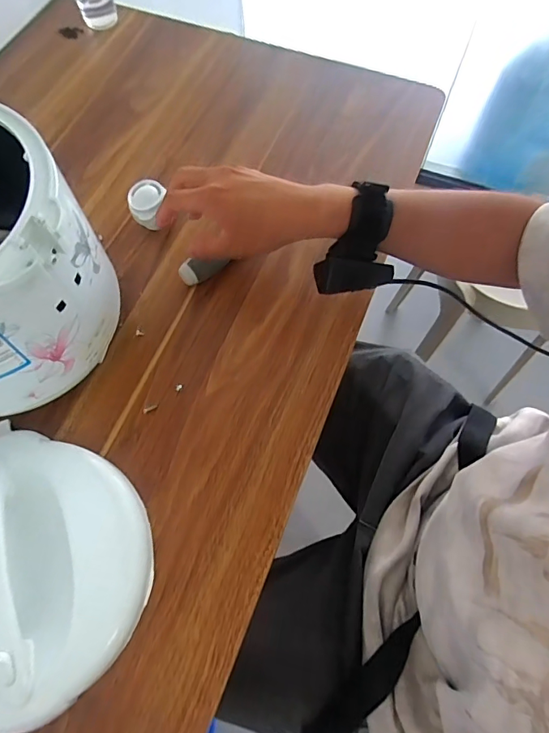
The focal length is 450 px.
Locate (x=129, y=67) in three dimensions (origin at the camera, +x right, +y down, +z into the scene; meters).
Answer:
(-0.211, -0.436, 0.651)

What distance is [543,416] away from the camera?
53.4 cm

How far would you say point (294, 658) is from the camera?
18.09 inches

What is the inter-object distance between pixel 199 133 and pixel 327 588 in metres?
0.563

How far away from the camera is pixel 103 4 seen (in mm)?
663

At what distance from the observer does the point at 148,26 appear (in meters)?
0.667

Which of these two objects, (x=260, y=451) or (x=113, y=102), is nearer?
(x=260, y=451)

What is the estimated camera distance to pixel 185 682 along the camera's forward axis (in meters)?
0.336

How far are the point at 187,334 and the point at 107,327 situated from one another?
0.261ft

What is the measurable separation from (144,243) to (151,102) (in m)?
0.239

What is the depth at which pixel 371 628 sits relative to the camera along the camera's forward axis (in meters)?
0.447

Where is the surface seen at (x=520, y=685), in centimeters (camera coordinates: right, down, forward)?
(13.6, 17.7, 24.8)

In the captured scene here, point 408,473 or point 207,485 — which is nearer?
point 207,485

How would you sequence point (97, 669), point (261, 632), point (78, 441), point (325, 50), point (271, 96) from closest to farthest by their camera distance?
point (97, 669), point (78, 441), point (261, 632), point (271, 96), point (325, 50)

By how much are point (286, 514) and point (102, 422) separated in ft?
0.629

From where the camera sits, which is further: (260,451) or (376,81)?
(376,81)

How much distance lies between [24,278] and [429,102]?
0.565 m

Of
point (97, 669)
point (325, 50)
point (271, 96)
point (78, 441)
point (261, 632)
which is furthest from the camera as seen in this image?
point (325, 50)

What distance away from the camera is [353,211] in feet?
1.245

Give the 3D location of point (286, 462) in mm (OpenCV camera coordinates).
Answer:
(10, 86, 400)

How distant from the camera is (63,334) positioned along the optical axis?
0.348 metres

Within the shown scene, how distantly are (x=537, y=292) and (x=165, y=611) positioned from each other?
40.3cm

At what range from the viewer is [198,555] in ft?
1.212
